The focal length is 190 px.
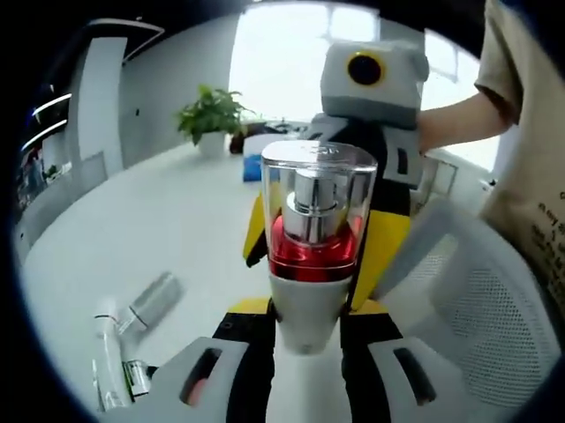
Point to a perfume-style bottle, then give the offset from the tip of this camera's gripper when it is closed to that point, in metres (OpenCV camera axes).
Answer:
(314, 211), offset (0.007, -0.052, -0.064)

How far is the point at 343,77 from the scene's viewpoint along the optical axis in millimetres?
100

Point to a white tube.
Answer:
[110,352]

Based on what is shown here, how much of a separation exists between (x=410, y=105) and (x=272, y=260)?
129 millimetres

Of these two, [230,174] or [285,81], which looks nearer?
[230,174]

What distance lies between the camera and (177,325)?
0.531 ft

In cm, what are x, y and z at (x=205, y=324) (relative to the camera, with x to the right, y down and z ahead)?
(-11.4, 12.8, 17.4)

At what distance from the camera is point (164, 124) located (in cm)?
184.2

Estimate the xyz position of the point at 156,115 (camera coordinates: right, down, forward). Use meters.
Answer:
(-2.034, -1.440, 1.741)

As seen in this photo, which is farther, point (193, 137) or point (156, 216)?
point (193, 137)

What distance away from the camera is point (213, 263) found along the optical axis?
26.3 centimetres

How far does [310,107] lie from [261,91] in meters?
0.603

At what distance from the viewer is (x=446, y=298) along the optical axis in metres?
0.207

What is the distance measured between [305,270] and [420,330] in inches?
9.13

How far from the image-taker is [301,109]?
187.3cm

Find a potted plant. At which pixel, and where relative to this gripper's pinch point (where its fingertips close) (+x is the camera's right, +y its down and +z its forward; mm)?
(212, 115), offset (-381, -492, 531)

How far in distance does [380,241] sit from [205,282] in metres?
0.242

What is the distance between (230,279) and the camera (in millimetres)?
240

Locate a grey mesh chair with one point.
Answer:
[494,325]

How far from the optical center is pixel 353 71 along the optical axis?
9.4cm

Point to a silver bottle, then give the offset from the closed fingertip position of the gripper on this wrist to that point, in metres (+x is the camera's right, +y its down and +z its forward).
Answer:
[153, 301], offset (-0.177, 0.052, 0.032)

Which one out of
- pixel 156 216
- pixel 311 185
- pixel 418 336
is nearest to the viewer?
pixel 311 185

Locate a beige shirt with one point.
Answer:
(530,176)
